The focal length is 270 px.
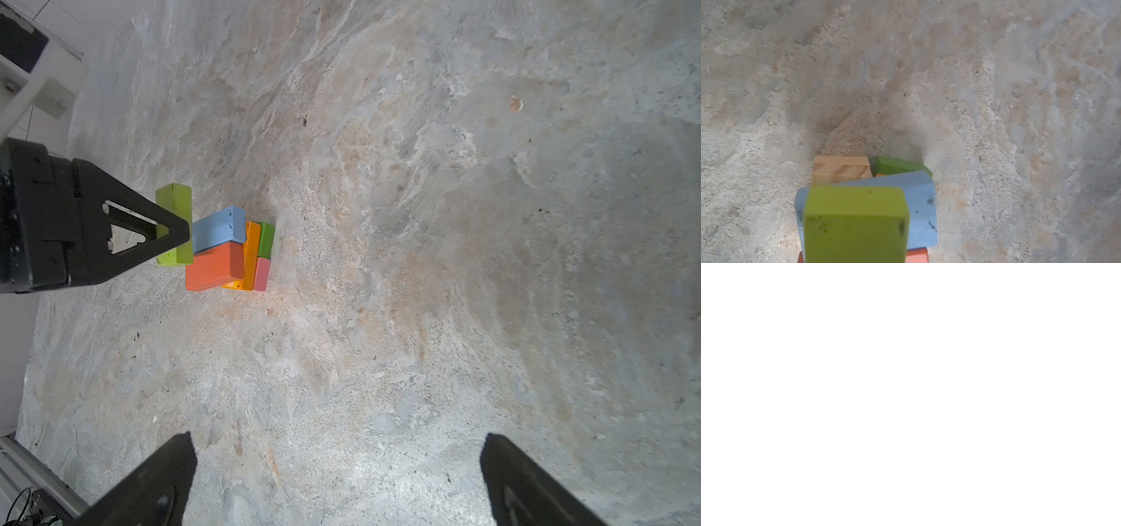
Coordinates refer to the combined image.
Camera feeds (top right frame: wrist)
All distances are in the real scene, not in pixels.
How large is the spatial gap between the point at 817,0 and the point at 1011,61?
11.1cm

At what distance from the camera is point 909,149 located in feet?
0.537

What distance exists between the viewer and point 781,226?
0.151 m

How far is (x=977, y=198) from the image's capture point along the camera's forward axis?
182 millimetres

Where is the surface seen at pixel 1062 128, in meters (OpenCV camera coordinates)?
(0.087, -0.002, 0.188)

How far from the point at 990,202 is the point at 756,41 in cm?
16.3

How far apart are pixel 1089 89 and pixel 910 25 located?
0.369ft

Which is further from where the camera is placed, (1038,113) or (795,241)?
(1038,113)

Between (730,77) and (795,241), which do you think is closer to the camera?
(730,77)

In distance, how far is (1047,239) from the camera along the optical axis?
0.663 feet

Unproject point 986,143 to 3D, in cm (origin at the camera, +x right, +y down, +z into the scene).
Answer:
(4.2, 0.7, 17.6)

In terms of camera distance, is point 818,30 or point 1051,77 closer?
point 818,30

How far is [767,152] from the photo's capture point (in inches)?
5.53

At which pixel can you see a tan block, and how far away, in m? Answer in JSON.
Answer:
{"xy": [840, 169], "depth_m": 0.132}

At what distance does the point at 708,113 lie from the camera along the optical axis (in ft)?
0.419

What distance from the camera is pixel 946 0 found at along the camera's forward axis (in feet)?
0.502

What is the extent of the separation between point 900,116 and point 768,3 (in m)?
0.089

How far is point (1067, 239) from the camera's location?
206 mm
